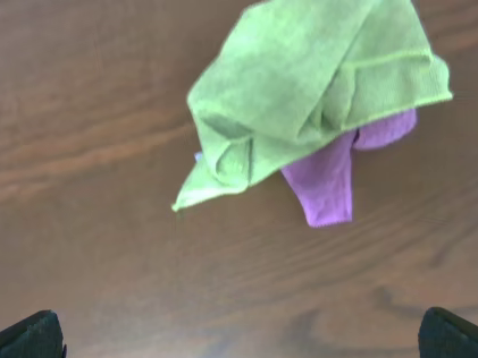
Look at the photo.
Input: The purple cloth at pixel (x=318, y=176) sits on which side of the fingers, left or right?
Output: It's right for the purple cloth at pixel (x=318, y=176).
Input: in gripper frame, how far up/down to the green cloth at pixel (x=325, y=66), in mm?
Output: The TCP, moving up or down in gripper coordinates to center on the green cloth at pixel (x=325, y=66), needs to go 50 millimeters up.
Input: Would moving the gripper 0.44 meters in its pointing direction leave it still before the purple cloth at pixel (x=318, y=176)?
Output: no
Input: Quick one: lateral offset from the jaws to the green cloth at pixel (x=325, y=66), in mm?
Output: For the green cloth at pixel (x=325, y=66): 65 millimeters right.
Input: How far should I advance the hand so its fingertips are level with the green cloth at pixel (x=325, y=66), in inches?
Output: Approximately 8.6 inches.
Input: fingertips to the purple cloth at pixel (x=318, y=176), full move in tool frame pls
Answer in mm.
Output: Measured from the fingertips in the gripper's own frame, the purple cloth at pixel (x=318, y=176) lies 67 millimeters right, 35 millimeters down and 213 millimeters forward.
